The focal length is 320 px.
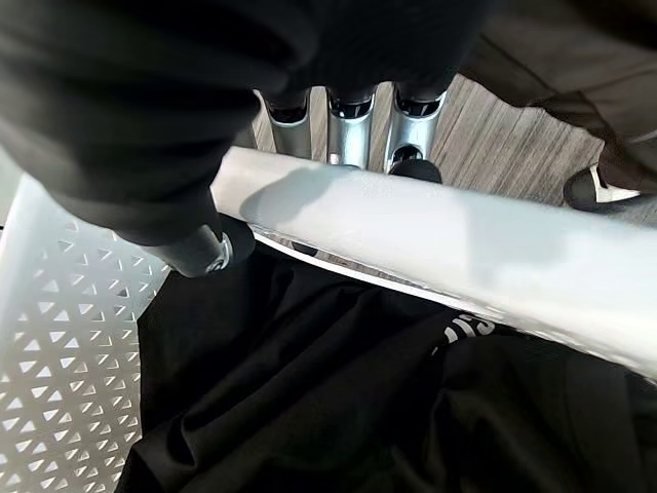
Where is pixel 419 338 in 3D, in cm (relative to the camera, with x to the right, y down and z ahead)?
(5.0, 3.6, 15.2)

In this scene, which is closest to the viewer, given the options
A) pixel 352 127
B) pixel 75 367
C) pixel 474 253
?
pixel 474 253

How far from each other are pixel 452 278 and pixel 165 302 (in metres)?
0.149

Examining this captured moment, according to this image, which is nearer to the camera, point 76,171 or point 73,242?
point 76,171

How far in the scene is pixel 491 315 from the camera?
9.2cm

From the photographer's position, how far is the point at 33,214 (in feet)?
0.378

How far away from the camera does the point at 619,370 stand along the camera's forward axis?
0.123 m

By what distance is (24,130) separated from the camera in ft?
0.134

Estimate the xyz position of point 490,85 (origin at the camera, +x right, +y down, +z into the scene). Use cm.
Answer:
(10.1, -10.0, 18.7)

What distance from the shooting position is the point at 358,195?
8.8 centimetres

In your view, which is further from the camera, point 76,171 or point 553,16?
point 553,16

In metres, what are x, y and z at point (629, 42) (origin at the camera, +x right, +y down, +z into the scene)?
(0.130, -0.090, 0.130)

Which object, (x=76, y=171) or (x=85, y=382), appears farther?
(x=85, y=382)

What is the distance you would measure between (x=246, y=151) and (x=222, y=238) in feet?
0.125

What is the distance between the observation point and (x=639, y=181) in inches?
10.25

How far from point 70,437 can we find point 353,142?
198 millimetres

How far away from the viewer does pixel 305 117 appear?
108 millimetres

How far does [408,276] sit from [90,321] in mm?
144

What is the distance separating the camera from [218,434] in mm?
142

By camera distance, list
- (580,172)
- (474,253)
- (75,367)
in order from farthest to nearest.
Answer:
(580,172) → (75,367) → (474,253)

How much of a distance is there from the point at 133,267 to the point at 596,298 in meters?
0.169

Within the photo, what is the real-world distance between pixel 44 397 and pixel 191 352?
65mm

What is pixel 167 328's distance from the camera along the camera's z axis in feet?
0.569
